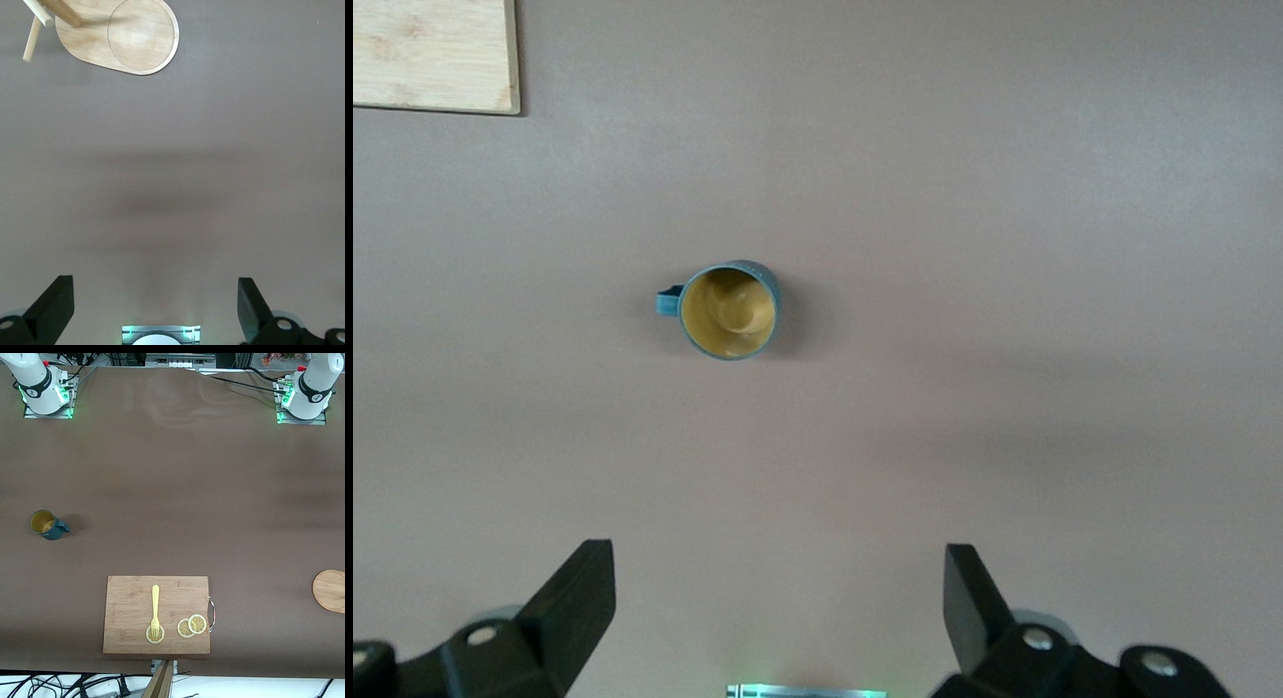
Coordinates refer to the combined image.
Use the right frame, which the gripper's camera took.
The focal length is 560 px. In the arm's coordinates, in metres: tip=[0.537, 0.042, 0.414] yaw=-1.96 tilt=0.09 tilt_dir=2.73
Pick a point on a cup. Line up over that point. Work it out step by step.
Cup: pixel (730, 311)
Where the gripper would land: (807, 325)
Error right in the picture ~ -0.076 m
Error up in the picture ~ 0.015 m
Picture right, in the arm's axes = (cos(yaw), sin(yaw)) = (cos(-1.96), sin(-1.96)) = (-0.379, -0.925)
Picture up, in the arm's axes = (-sin(yaw), cos(yaw)) = (0.925, -0.379)
Move = error right * picture right + error up * picture up = -0.076 * (-0.379, -0.925) + 0.015 * (0.925, -0.379) = (0.043, 0.065) m
New position = tip + move = (0.537, 0.042) + (0.043, 0.065) = (0.580, 0.107) m
Distance to move = sqrt(0.043**2 + 0.065**2) = 0.078 m
Lined up before the move (within 0.02 m)? 0.078 >= 0.02, so no
